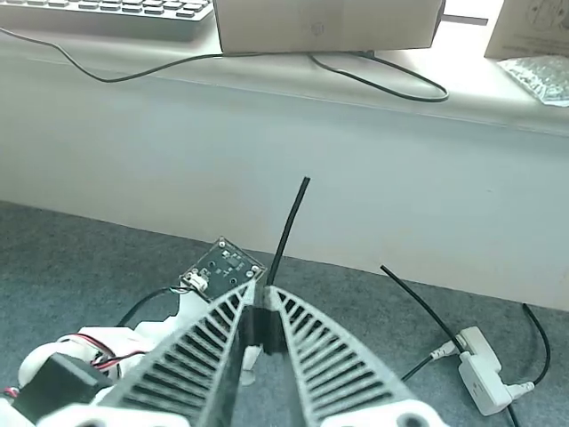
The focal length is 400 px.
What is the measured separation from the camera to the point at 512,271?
0.472 meters

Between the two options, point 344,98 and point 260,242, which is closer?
point 344,98

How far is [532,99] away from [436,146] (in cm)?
8.9

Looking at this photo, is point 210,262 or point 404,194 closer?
point 210,262

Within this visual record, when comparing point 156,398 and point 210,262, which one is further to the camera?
point 210,262

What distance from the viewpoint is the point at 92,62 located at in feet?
1.206

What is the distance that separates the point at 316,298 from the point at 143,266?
0.227 meters

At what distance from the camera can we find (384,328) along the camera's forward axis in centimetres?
46.8

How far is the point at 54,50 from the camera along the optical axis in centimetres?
36.5

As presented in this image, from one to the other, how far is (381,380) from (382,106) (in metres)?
0.288

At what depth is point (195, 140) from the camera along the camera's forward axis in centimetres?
44.0

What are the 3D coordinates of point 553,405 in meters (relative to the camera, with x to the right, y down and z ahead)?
(0.264, 0.195, 0.408)

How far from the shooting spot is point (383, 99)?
0.334 m

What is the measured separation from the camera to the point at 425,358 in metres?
0.436

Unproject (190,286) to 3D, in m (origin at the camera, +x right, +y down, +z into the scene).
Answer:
(-0.063, 0.044, 0.242)

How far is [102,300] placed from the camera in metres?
0.480

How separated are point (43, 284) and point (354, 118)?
420 mm
